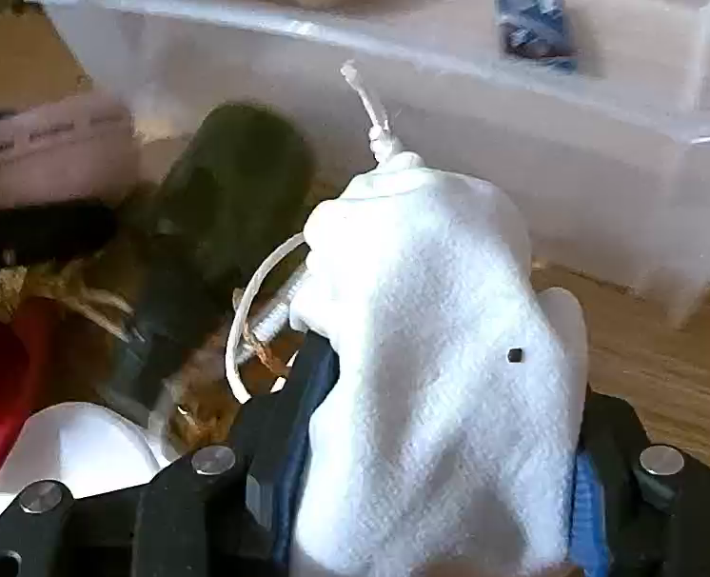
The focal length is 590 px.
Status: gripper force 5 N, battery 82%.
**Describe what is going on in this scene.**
A black gripper with blue pads is holding a piece of soft white fabric, with a knotted cord sticking out of its top. Behind it are a clear plastic container and a blurry jumble of items, including something dark green, something pink and something red. A wooden surface shows through on the right.

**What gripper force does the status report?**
The status reports a gripper force of 5 N.

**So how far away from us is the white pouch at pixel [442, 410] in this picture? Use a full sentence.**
The camera depth at the white pouch at pixel [442, 410] is 85 mm.

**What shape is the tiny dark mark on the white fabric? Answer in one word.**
Square

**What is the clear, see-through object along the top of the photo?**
It looks like a clear plastic bin or storage container.

